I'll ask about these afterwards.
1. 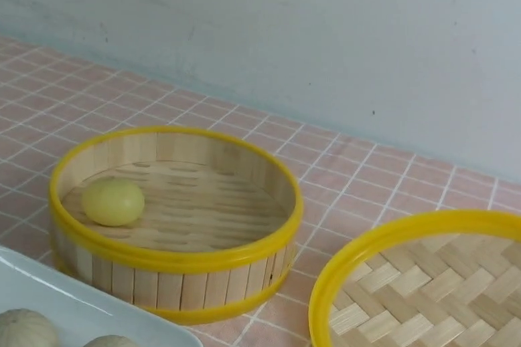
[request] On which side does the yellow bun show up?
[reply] left
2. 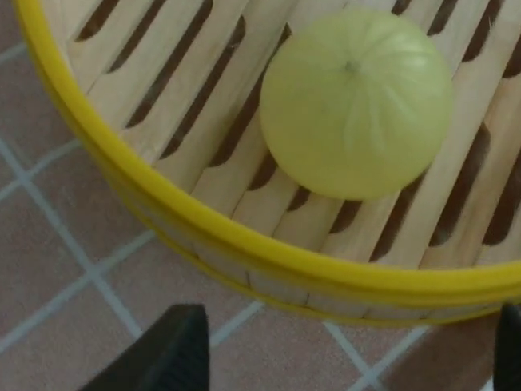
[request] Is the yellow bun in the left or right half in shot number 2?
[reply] right
